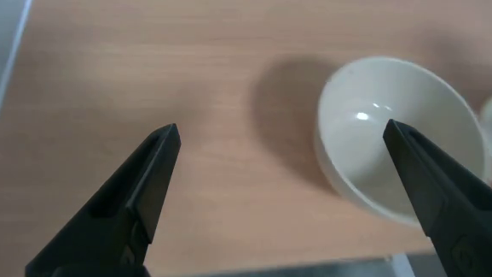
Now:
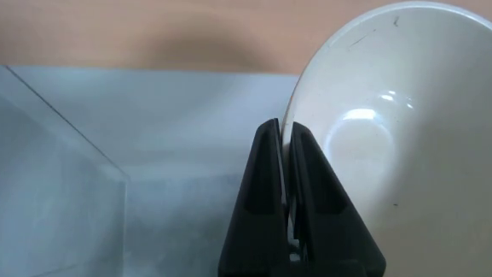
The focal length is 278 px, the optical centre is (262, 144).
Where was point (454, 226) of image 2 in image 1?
out of view
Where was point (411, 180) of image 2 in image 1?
out of view
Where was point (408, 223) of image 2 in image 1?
out of view
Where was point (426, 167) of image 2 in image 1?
out of view
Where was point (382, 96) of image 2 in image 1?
moved
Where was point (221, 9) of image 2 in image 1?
[261, 165]
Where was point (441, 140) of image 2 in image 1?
out of view
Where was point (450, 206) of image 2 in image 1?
out of view
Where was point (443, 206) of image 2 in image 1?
out of view
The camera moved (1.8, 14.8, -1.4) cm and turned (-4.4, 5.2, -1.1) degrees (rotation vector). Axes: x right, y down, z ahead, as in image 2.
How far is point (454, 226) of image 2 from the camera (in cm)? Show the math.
Same point in image 1: out of view, so can't triangulate
Depth by eye ≈ 17.1 cm
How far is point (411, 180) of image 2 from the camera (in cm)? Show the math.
Same point in image 1: out of view, so can't triangulate
Depth by eye ≈ 18.9 cm
